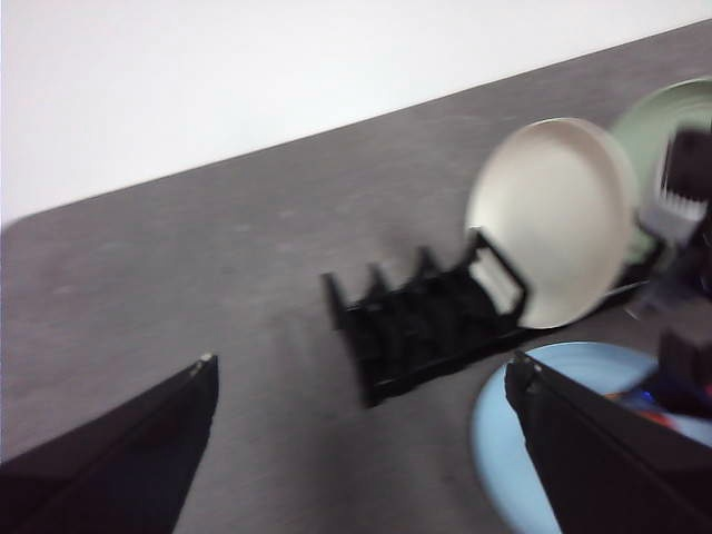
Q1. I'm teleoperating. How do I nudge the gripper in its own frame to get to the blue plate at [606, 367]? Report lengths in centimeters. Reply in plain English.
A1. In gripper coordinates, the offset from the fingertips to the blue plate at [606, 367] is 22.5 centimetres to the right, 18.0 centimetres down and 29.4 centimetres forward.

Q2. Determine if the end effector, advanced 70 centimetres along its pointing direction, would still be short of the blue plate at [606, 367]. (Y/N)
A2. N

